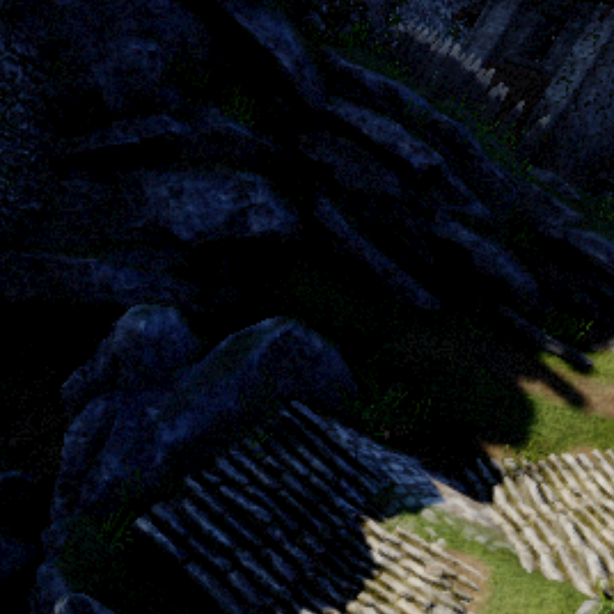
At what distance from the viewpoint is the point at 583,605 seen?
991 cm

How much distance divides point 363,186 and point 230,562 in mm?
9578

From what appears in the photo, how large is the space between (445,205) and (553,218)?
3.05 meters

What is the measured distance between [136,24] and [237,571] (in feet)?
37.7

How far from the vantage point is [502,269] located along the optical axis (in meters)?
17.5

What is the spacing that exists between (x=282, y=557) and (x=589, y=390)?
940 cm

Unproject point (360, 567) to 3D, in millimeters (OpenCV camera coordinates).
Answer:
(826, 3983, 10708)

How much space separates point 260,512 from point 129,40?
10.3 m

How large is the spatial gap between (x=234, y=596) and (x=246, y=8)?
12.4 metres

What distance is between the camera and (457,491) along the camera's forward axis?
13701 millimetres

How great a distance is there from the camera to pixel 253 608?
9949 millimetres

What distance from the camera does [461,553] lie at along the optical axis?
36.4ft

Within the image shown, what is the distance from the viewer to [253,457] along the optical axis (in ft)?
39.3

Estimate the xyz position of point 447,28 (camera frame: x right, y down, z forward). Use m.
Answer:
(7.30, -13.94, 39.21)

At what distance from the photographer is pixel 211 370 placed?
1282 centimetres

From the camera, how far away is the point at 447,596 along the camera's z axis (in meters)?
10.3

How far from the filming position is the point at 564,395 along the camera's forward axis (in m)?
16.7

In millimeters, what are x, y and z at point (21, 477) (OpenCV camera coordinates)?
(-5113, 3139, 13100)
